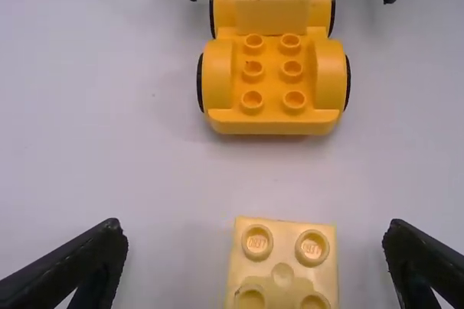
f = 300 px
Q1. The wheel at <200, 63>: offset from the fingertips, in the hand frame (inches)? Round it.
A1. 1 inch left, 2 inches up and 2 inches forward to reach the wheel at <200, 63>.

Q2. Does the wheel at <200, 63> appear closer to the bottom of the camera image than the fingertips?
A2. No.

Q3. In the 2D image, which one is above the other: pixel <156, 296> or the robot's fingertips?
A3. In the 2D image, the robot's fingertips are above pixel <156, 296>.

